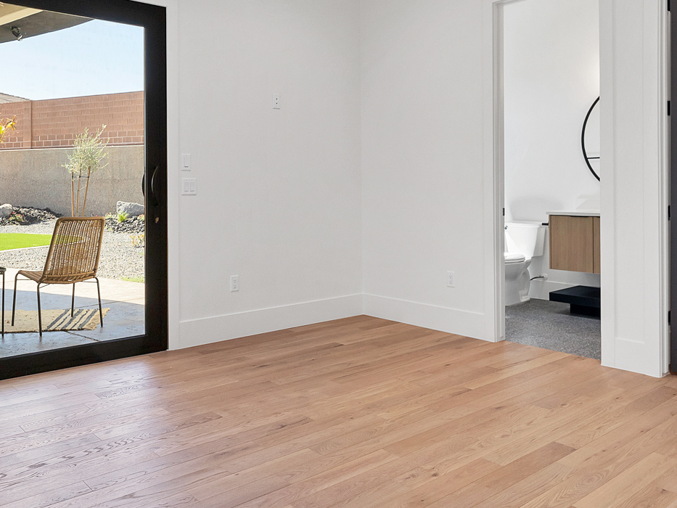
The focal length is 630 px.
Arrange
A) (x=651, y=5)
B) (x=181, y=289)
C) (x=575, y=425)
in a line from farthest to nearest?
1. (x=181, y=289)
2. (x=651, y=5)
3. (x=575, y=425)

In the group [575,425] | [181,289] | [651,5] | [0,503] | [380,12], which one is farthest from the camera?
[380,12]

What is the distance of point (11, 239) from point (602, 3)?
12.4 ft

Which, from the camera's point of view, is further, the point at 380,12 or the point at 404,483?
the point at 380,12

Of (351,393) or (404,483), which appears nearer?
(404,483)

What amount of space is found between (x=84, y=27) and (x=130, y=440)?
2538 mm

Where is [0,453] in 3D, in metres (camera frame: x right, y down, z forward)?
(-1.38, 0.81, 2.57)

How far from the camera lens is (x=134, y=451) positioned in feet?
8.59

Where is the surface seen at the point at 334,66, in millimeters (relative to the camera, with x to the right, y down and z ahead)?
(-46, -1566, 5119)

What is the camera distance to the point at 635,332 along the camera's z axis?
3.84 metres

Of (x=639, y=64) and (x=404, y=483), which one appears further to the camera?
(x=639, y=64)

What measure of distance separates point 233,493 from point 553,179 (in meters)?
4.71

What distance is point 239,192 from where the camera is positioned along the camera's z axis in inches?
179

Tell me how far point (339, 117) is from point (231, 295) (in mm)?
1748

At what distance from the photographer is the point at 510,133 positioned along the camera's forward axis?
6.33 metres

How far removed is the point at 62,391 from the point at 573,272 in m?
4.40

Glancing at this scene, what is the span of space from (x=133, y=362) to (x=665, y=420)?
2.94m

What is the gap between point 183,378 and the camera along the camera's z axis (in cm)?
363

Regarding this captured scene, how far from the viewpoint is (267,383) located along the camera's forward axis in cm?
356

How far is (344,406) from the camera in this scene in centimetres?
321

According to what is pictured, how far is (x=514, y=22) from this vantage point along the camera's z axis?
6205 millimetres

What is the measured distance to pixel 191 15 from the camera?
4.17 m

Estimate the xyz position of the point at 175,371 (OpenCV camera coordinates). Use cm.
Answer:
(-98, 69, 378)
